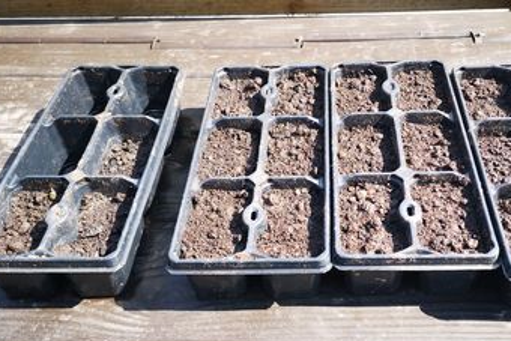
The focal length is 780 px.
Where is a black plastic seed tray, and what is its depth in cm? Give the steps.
Pixel: (403, 182)
Edges: (379, 65), (427, 290)
Span in pixels = √((427 − 379)² + (290 − 65)²) = 230 px
Physical span ≈ 19.7 cm
Depth = focal length × physical span ÷ span in pixels = 780 × 19.7 ÷ 230 = 66.8 cm
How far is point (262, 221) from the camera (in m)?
0.635
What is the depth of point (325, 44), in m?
0.899
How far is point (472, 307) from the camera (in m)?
0.618
